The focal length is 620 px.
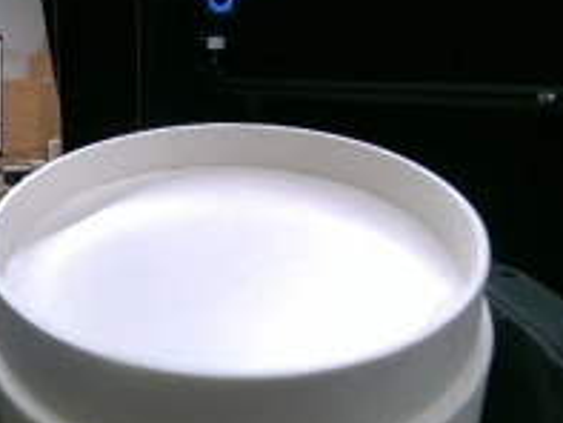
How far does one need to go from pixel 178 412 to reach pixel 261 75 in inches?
55.44

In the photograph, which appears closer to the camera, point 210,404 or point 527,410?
point 210,404

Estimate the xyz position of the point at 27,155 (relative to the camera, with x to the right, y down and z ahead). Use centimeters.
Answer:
(-88.7, -19.9, 206.9)

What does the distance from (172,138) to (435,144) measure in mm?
1137

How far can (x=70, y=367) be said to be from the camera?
0.06 metres

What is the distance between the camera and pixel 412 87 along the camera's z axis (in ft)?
3.99

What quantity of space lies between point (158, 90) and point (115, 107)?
107 millimetres

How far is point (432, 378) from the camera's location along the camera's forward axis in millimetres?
68

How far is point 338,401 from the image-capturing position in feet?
0.20

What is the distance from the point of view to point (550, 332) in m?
0.08

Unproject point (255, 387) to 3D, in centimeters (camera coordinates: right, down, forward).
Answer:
(-0.2, 1.6, 5.7)

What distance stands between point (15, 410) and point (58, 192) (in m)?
0.04

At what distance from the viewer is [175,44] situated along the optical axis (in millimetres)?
1444

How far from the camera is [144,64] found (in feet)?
4.52

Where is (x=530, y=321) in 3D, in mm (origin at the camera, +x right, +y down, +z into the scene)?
(30, 14, 84)

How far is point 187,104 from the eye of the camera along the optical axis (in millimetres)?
1525

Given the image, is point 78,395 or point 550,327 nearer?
point 78,395

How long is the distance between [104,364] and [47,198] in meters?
0.05

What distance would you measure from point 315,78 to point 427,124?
26.0cm

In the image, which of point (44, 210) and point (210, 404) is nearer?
point (210, 404)

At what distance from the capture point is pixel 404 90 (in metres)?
1.23
